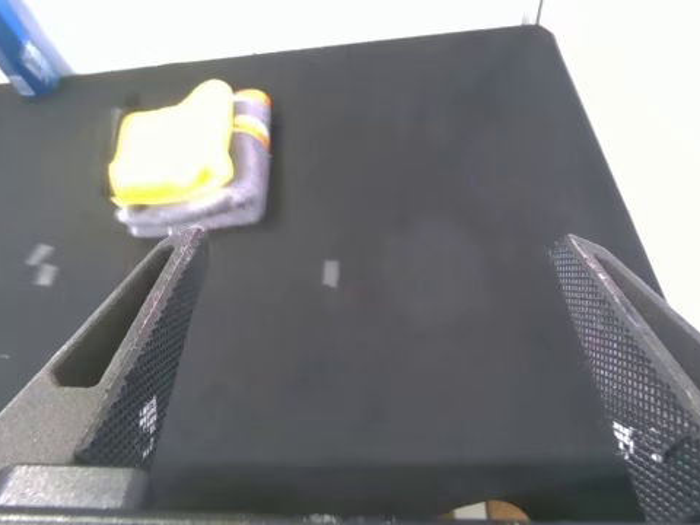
What's the depth of pixel column 121, row 22 in this frame, in inches? Reply in plain English. Answer: Pixel column 121, row 22 lies at roughly 27.0 inches from the camera.
Pixel column 126, row 94 vs pixel column 113, row 274, which is nearer the lens? Reply in plain English. Answer: Of pixel column 126, row 94 and pixel column 113, row 274, nearest the camera position is pixel column 113, row 274.
Say the depth of pixel column 390, row 496. Use inches. Reply in plain English. Answer: Along the camera's viewing axis, pixel column 390, row 496 is 14.2 inches out.
From the camera, how far is pixel column 31, row 148, in inches? Reply in plain English. Answer: Pixel column 31, row 148 sits 25.8 inches from the camera.
what depth is pixel column 257, row 123 at
Use inches. Reply in plain English. Answer: The distance from the camera to pixel column 257, row 123 is 22.2 inches.
camera to pixel column 384, row 158 distance pls
Use inches. Reply in plain English. Answer: The estimated depth of pixel column 384, row 158 from the camera is 21.7 inches.
